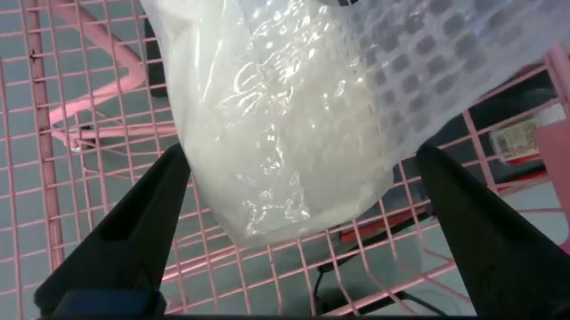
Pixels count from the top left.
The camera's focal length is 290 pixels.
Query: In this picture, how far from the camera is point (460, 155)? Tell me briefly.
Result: Point (460, 155) lies at roughly 36.2 cm from the camera.
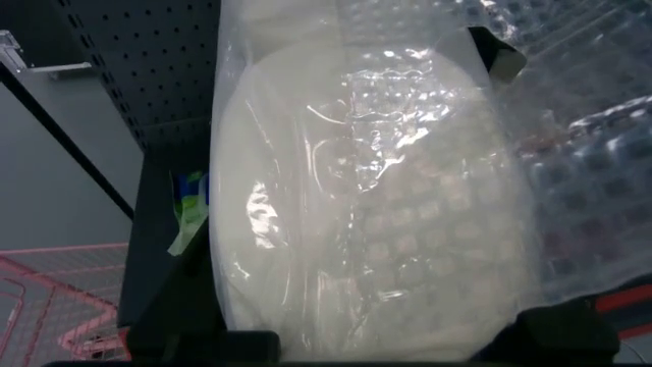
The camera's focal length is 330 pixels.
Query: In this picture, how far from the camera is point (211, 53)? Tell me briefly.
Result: Point (211, 53) lies at roughly 44.6 cm from the camera.
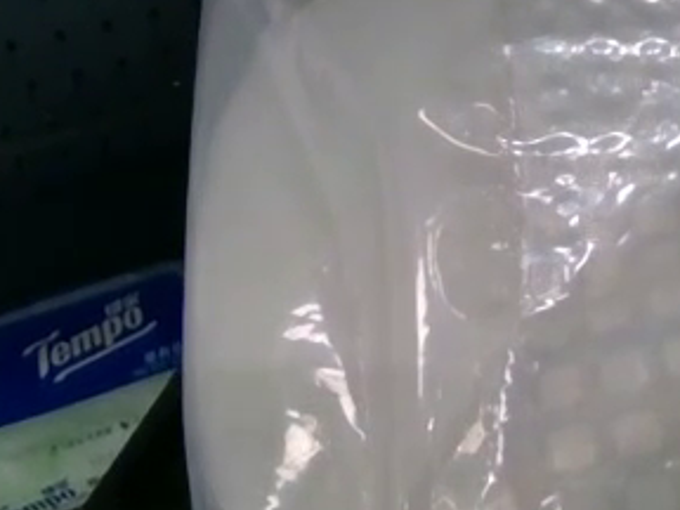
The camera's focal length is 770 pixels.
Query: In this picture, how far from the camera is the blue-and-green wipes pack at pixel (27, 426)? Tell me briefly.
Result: The blue-and-green wipes pack at pixel (27, 426) lies at roughly 33.8 cm from the camera.
